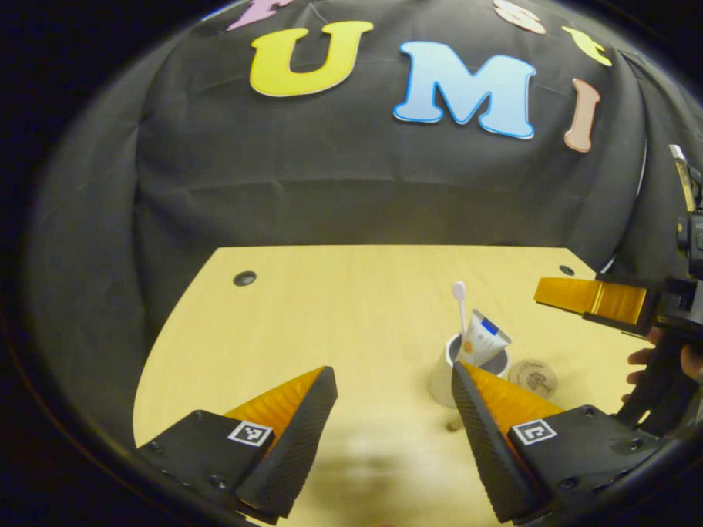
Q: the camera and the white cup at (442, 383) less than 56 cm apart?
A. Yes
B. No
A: A. Yes
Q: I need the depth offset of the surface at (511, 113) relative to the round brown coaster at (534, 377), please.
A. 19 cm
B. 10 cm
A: A. 19 cm
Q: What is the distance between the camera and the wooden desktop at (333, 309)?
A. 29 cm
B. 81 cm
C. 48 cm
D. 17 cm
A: C. 48 cm
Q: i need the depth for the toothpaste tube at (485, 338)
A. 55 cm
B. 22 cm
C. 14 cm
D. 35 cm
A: B. 22 cm
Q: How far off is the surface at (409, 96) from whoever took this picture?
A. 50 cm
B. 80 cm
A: A. 50 cm
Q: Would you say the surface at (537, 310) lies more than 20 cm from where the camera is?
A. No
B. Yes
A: B. Yes
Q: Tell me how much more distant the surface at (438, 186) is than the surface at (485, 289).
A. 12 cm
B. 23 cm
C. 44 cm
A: A. 12 cm
